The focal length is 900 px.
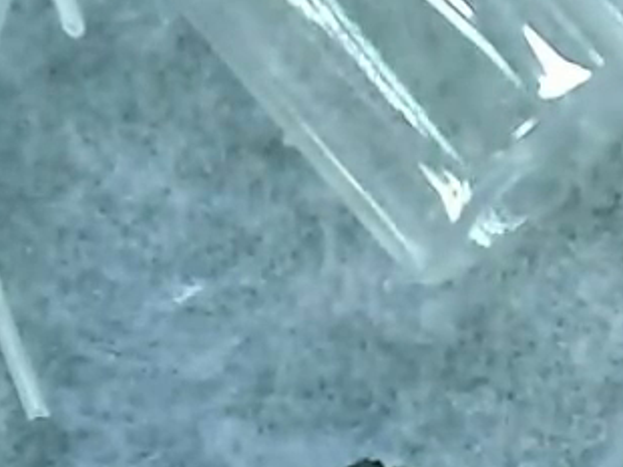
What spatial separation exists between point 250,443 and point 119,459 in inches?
0.81

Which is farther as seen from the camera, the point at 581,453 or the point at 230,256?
the point at 230,256

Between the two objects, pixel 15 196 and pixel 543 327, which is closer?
pixel 543 327

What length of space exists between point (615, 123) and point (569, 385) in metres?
0.04

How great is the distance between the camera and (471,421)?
13.2 cm

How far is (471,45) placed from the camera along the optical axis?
146mm

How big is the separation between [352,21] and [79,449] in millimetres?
80

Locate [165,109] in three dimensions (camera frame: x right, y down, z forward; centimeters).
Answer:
(-2.3, -2.0, 15.5)

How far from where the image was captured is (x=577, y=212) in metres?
0.14

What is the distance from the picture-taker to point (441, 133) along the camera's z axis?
5.65 inches

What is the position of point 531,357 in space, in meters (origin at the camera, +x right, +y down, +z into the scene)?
(0.033, 0.018, 0.132)

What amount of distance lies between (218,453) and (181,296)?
0.083ft

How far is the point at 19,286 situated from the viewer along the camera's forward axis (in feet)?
0.50

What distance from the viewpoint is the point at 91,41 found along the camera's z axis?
0.16m

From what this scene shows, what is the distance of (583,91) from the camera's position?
14.0 cm

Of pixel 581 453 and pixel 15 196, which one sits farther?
pixel 15 196

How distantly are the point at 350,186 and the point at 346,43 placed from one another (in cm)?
2.4

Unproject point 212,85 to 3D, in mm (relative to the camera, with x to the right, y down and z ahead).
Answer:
(-16, -24, 154)

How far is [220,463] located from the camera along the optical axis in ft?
0.46

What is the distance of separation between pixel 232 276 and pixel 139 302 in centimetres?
1.5

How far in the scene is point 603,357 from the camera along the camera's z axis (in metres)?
0.13
